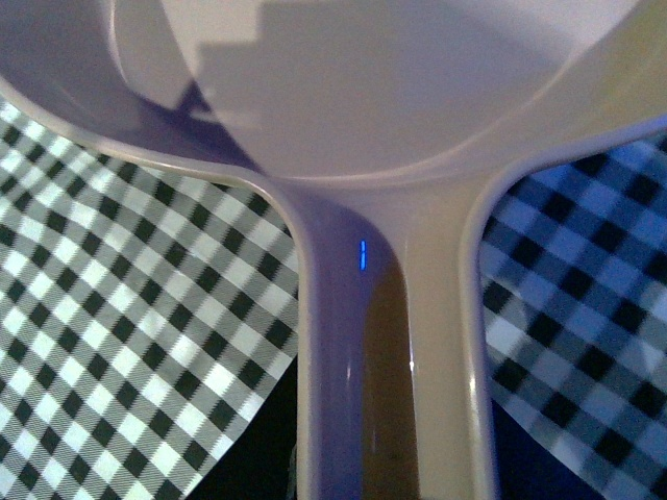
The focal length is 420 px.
what depth is the point at (19, 223) at
A rough figure will do. Answer: 21 cm
camera to the point at (635, 331) distance pls
A rough figure will do. Answer: 15 cm
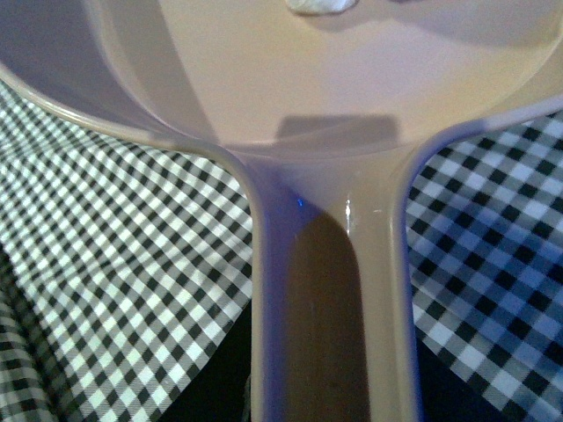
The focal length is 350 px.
what depth is the point at (306, 20) at
A rough figure will do. Answer: 15 cm
camera to the point at (14, 76) distance pls
A rough figure will do. Answer: 10 cm
